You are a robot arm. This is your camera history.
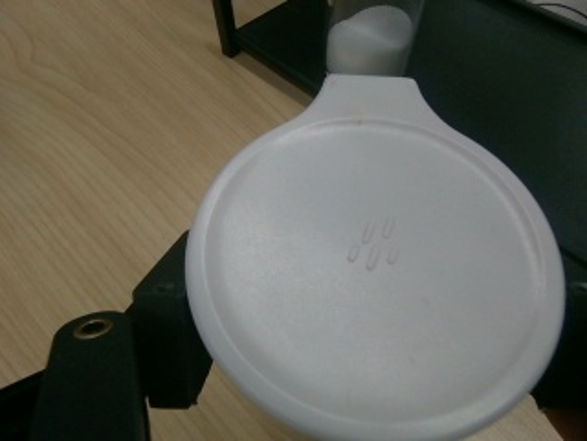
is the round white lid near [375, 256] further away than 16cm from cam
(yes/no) no
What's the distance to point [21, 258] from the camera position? approximately 22.0cm
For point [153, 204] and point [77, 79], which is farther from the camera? point [77, 79]
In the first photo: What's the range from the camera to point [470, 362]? approximately 6.2cm
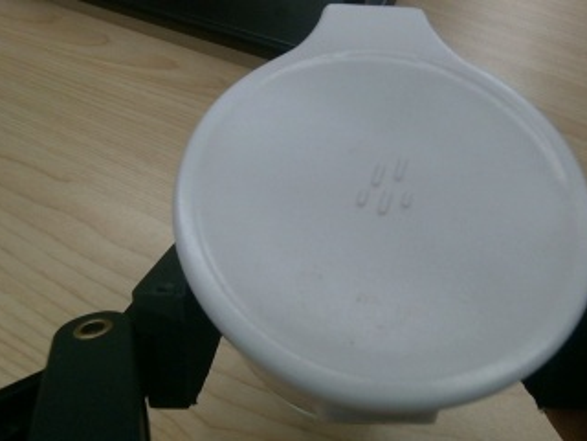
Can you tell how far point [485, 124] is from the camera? approximately 7.4cm
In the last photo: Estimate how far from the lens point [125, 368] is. approximately 6.0cm
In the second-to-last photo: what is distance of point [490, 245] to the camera approximately 7.0cm
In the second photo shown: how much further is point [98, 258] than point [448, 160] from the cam approximately 11.8cm
